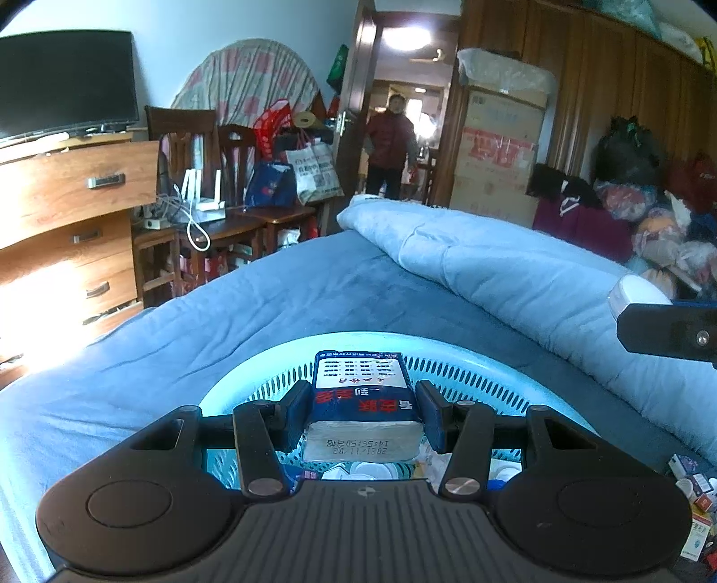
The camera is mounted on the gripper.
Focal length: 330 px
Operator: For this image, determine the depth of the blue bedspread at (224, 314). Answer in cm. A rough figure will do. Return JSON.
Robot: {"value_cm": 55}
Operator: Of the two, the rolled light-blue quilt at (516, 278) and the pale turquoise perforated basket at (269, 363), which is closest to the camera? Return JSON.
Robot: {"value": "pale turquoise perforated basket"}
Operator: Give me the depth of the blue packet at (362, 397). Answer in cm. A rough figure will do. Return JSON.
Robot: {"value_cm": 13}
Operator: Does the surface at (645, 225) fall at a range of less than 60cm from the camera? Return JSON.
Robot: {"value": false}
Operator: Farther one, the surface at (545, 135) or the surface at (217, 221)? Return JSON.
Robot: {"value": "surface at (545, 135)"}
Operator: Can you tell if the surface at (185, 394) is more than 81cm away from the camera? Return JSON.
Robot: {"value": false}
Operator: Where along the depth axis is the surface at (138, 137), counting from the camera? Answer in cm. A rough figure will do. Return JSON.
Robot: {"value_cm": 106}
